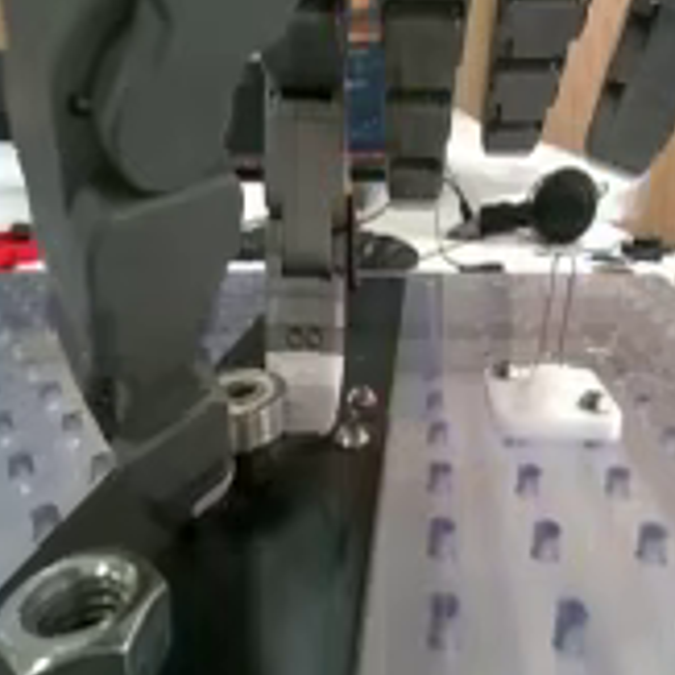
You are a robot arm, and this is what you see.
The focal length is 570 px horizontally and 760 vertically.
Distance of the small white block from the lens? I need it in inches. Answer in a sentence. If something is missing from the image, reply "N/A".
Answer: The small white block sits 6.8 in from the camera.
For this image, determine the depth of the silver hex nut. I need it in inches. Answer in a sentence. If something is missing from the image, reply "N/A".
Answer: Seen from the camera, the silver hex nut lies at a depth of 2.7 in.
